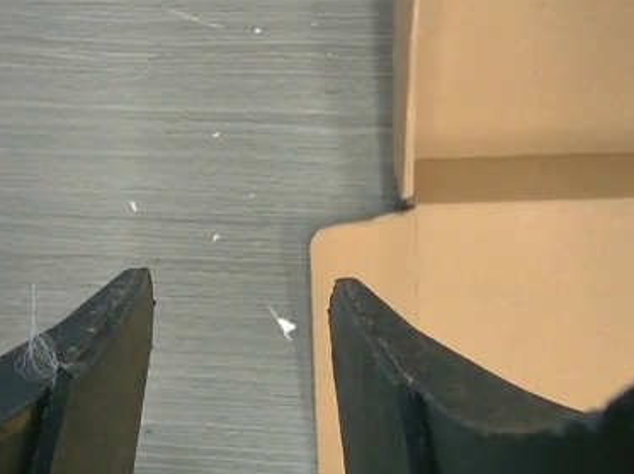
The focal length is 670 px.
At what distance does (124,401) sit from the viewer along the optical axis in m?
0.118

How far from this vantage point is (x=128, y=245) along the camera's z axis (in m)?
0.412

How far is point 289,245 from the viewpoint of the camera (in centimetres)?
41.4

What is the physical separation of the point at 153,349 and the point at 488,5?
0.286 meters

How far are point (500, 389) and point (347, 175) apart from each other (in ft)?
1.099

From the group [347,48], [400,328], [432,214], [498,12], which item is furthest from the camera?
[347,48]

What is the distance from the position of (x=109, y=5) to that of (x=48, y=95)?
72 millimetres

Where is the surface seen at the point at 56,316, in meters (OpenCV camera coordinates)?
(-0.164, 0.051, 0.409)

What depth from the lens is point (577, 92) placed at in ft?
1.348

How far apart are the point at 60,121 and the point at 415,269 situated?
0.244m

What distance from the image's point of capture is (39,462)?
2.76 inches

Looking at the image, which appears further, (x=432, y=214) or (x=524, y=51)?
(x=524, y=51)

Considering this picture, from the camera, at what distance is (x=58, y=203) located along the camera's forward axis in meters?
0.414

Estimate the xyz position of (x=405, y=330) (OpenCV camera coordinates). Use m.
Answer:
(0.014, 0.015, 0.110)

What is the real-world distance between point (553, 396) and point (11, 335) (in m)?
0.326

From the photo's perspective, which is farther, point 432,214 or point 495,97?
point 495,97

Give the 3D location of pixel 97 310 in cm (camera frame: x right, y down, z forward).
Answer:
(-3.9, 1.3, 11.5)

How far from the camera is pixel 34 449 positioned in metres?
0.068

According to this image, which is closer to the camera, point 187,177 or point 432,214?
point 432,214

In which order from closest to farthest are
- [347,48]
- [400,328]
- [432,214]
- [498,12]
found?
[400,328]
[432,214]
[498,12]
[347,48]

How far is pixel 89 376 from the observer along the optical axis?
0.299 feet

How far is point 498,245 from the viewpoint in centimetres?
37.5

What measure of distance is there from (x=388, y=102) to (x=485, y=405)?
0.357 metres
